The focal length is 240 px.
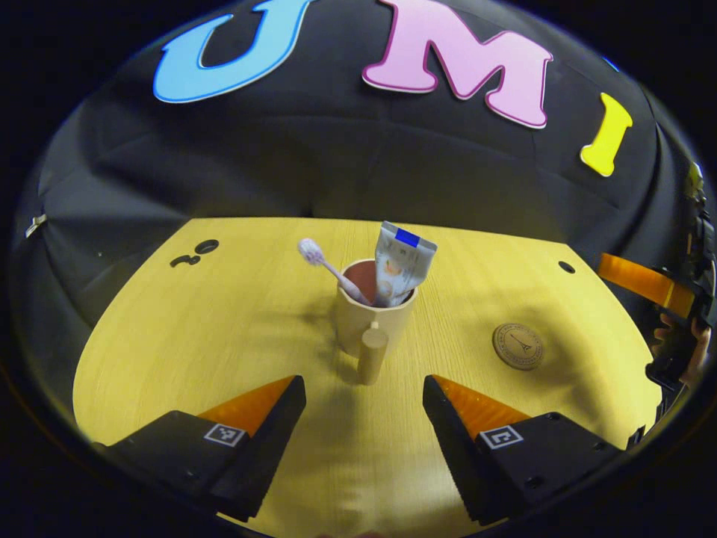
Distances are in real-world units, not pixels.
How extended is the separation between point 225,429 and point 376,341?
0.395 feet

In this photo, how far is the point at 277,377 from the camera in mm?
222

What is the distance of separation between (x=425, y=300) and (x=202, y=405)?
0.330 meters

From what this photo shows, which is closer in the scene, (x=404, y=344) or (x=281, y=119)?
(x=404, y=344)

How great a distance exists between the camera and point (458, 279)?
37.9 cm

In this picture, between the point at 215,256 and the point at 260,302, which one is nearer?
the point at 260,302

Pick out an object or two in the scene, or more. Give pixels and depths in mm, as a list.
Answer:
- desktop (227, 329): 267 mm

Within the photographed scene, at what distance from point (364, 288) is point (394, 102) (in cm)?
33.1

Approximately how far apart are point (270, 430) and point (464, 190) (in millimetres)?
497

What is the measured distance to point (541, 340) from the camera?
268 millimetres

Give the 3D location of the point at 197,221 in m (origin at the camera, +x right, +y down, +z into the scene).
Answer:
(-0.416, -0.141, 0.505)

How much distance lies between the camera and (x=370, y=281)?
247 mm

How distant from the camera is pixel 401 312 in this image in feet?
0.651

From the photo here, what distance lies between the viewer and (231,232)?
0.463 meters

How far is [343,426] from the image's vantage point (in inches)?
7.22

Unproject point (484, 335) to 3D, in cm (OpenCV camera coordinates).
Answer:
(17.1, 10.2, 28.2)

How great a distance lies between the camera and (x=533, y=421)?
5.9 centimetres

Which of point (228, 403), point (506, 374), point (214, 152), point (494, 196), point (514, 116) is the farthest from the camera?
point (494, 196)
